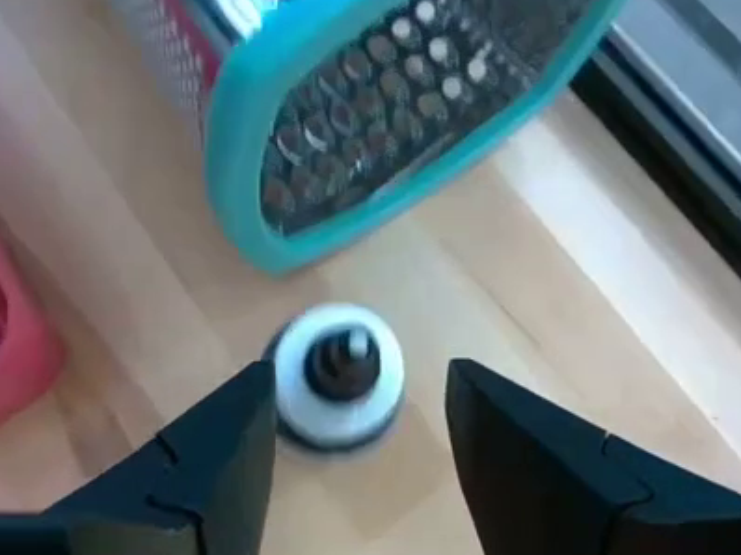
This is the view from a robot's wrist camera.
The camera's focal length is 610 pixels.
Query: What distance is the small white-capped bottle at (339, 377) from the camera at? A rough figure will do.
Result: 0.12 m.
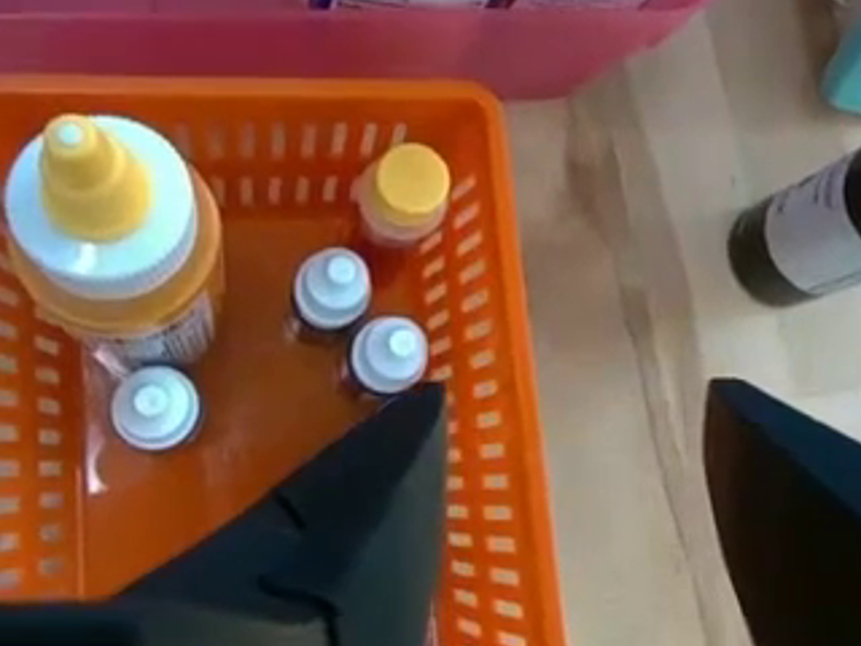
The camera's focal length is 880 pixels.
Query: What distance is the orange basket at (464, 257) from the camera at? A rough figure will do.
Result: 0.21 m.
